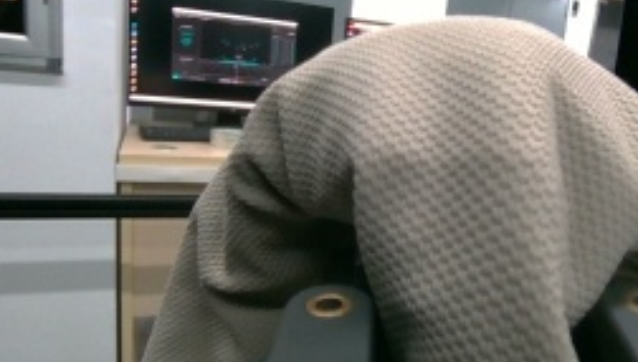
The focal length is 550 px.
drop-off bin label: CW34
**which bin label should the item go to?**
CW34

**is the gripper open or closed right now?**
can't tell, view is blocked

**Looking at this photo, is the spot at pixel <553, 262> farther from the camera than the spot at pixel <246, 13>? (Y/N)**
N

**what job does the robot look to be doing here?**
It seems to be handling a piece of fabric, maybe lifting or folding it.

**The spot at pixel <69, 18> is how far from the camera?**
48.6 in

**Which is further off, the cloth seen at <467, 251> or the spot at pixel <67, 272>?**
the spot at pixel <67, 272>

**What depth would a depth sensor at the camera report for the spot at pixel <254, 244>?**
3.9 in

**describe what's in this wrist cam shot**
A textured grey-beige cloth is draped up close over much of the view, with a dark grey part with a brass-coloured ring in front and a monitor on a light wood desk behind.

